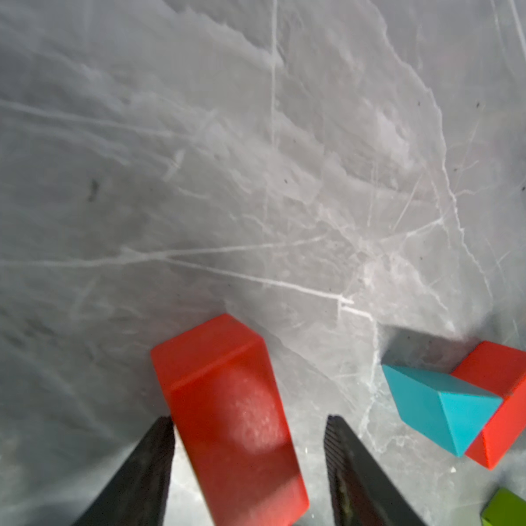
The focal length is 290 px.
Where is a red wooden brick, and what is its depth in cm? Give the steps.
Location: (211, 364)
Edge pixels: (184, 445), (283, 410)
Span in pixels = sqrt((283 - 184)**2 + (445 - 410)**2) = 105 px
Physical span ~ 2.8 cm
Distance = focal length * physical span / span in pixels = 290 * 2.8 / 105 = 7.7 cm
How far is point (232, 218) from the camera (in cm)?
10.6
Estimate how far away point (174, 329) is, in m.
0.101
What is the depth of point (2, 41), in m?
0.075
